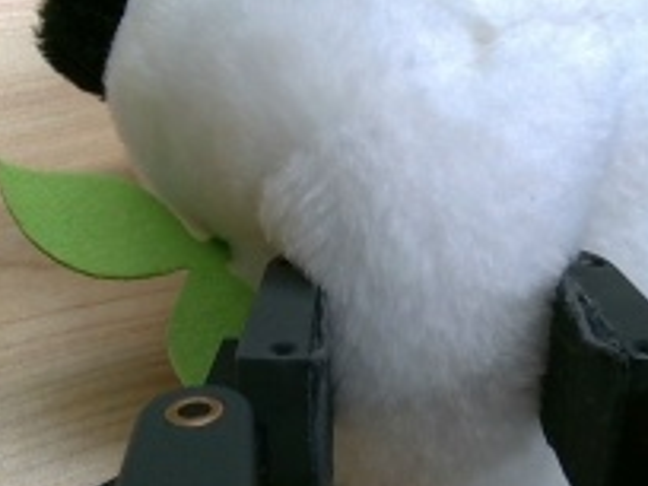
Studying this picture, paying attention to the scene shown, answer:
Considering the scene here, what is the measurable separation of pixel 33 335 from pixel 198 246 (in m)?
0.047

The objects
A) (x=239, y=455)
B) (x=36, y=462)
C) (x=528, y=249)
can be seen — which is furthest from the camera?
(x=36, y=462)

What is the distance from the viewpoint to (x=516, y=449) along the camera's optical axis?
98mm

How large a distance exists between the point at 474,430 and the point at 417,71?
0.053m

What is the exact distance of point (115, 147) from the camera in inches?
7.15

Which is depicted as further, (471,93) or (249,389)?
(471,93)

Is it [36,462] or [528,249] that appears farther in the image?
[36,462]

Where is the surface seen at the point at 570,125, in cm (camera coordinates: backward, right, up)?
(-10.2, 3.7, 1.8)

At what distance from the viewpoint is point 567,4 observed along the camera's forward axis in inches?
4.13

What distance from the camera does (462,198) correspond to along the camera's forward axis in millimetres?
100

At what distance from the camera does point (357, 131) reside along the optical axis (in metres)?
0.103

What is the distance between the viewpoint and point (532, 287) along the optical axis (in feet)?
0.299

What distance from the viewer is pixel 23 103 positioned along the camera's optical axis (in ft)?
0.589

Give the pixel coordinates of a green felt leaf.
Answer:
[109, 230]

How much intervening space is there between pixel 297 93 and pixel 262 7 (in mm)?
13

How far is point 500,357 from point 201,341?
0.176 ft

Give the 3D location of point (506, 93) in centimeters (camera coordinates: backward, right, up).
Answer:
(-10.1, 2.7, 2.2)

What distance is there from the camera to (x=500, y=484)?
10.0 centimetres
